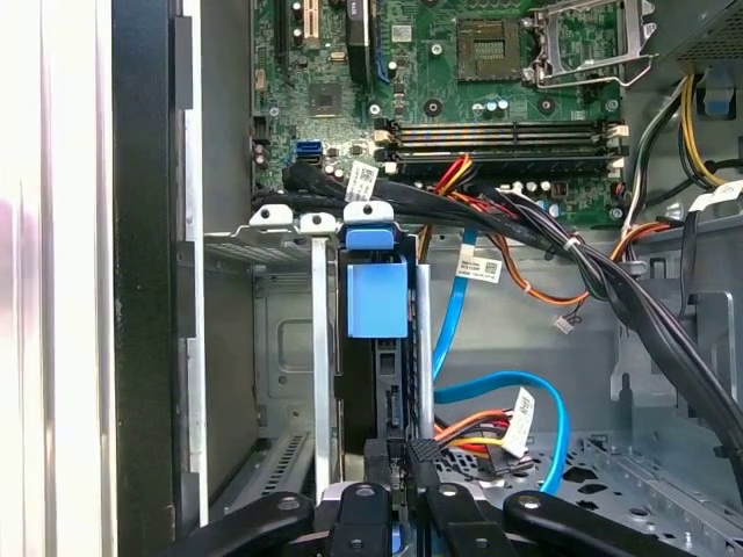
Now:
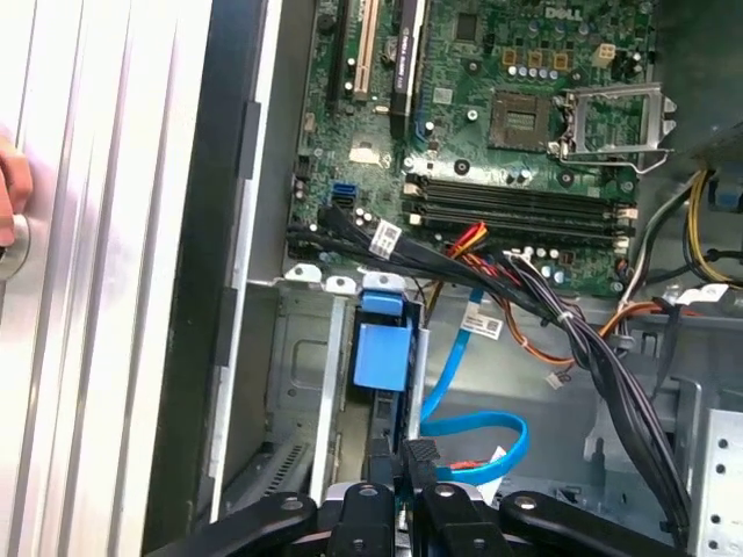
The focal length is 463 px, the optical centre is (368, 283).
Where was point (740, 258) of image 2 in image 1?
[739, 166]
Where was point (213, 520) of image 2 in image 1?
[203, 522]
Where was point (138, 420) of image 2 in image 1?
hidden
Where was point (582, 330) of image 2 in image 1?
[591, 256]
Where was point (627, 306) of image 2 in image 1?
[631, 231]
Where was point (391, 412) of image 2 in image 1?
[396, 366]
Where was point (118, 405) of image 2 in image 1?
[92, 423]
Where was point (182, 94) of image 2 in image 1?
hidden
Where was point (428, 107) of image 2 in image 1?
[388, 47]
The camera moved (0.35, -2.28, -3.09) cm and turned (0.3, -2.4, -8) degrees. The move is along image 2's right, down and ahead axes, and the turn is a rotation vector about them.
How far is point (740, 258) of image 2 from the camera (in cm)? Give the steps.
In image 1: (739, 166)
Lens distortion: small
With the camera's turn undone = (739, 166) rotated by (-0.3, 2.4, 8) degrees = (785, 220)
Disparity in x = 785 − 740 = 45 px
Pixels from centre = 785 − 368 = 417 px
Depth = (focal length × move right − pixels from centre × move ahead) / disparity = (463 × 0.35 − 417 × (-3.09)) / 45 = (162.05 − (-1288.53)) / 45 = 1450.58 / 45 = 32.2 cm
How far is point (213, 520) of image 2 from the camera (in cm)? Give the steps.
In image 1: (203, 522)
Lens distortion: small
With the camera's turn undone = (203, 522) rotated by (-0.3, 2.4, 8) degrees = (193, 498)
Disparity in y = 498 − 520 = -22 px
Pixels from centre = 498 − 283 = 215 px
Depth = (focal length × move down − pixels from centre × move ahead) / disparity = (463 × (-2.28) − 215 × (-3.09)) / (-22) = (-1055.64 − (-664.35)) / (-22) = -391.29 / (-22) = 17.8 cm
